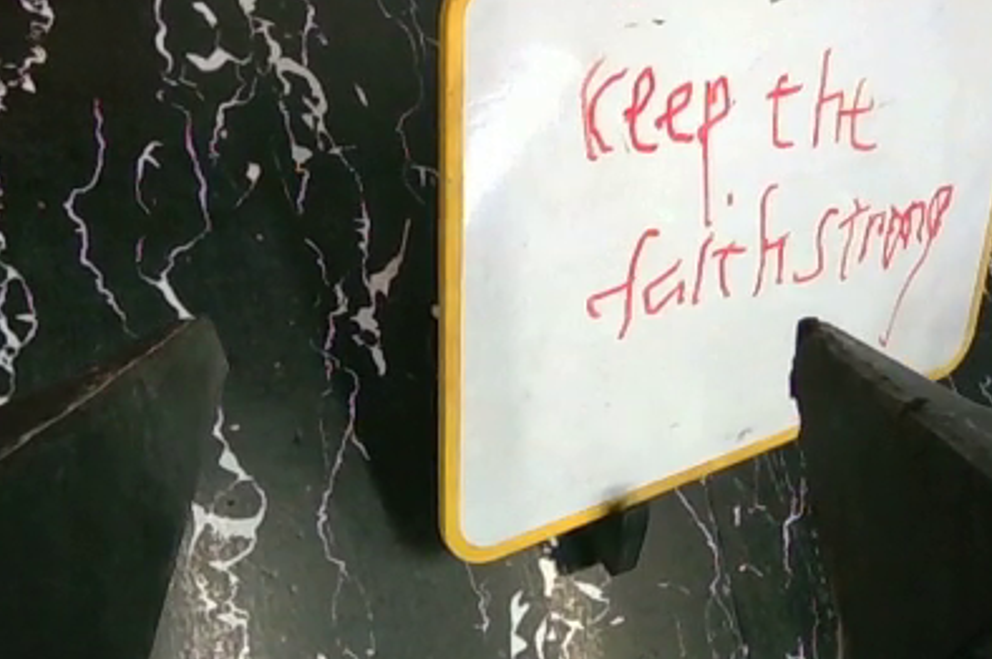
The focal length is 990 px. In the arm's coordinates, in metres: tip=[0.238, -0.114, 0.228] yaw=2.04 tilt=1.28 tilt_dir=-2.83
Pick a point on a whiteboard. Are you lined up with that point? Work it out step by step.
Whiteboard: at (716, 142)
Going straight down, the gripper lands at: (197, 476)
Offset right in the image ~ 0.143 m
Offset up in the image ~ 0.114 m
Image right, in the arm's axes = (cos(yaw), sin(yaw)) = (cos(2.04), sin(2.04)) = (-0.452, 0.892)
Image up, in the arm's axes = (-sin(yaw), cos(yaw)) = (-0.892, -0.452)
Move = offset right * image right + offset up * image up = 0.143 * (-0.452, 0.892) + 0.114 * (-0.892, -0.452) = (-0.166, 0.076) m
New position = tip + move = (0.238, -0.114) + (-0.166, 0.076) = (0.072, -0.038) m
Length of the move = sqrt((-0.166)**2 + 0.076**2) = 0.183 m
Lined up (within 0.02 m)? 0.183 >= 0.02, so no
